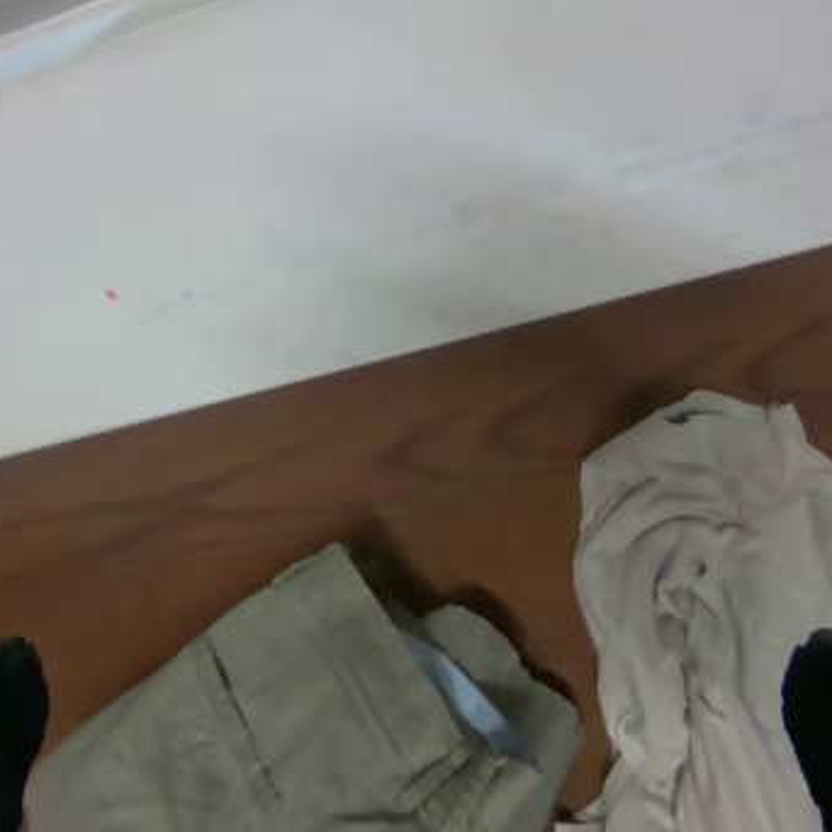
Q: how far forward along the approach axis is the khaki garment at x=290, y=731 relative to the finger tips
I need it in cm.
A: Approximately 25.7 cm.
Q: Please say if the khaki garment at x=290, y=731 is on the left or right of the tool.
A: Left, I think.
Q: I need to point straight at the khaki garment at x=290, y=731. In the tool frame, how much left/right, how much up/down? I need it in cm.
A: You'd move 7.4 cm left and 30.8 cm down.
